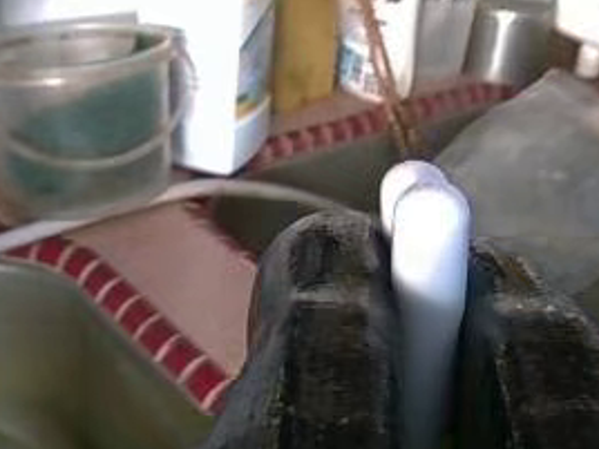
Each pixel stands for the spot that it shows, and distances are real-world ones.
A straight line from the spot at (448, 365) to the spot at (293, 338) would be 0.7 inches long.
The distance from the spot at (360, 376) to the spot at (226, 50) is 19.1 inches.
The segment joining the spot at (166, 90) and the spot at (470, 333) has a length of 18.0 inches.
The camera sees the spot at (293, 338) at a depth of 2.9 inches.
